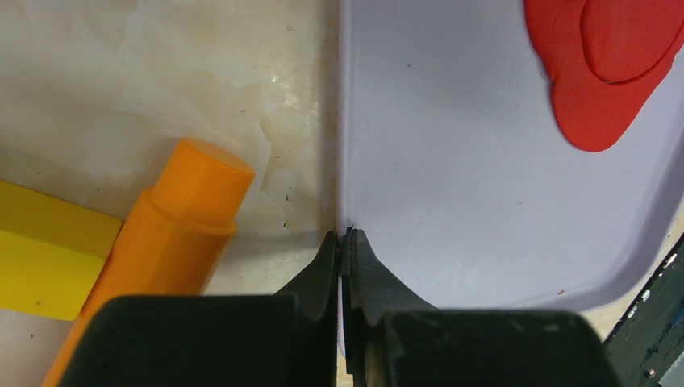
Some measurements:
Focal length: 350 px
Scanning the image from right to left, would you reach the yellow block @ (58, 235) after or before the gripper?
after
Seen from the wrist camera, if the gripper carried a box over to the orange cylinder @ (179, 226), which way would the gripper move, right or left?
left
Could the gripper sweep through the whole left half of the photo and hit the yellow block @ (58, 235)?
yes
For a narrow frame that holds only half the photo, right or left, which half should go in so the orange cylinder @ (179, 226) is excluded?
right
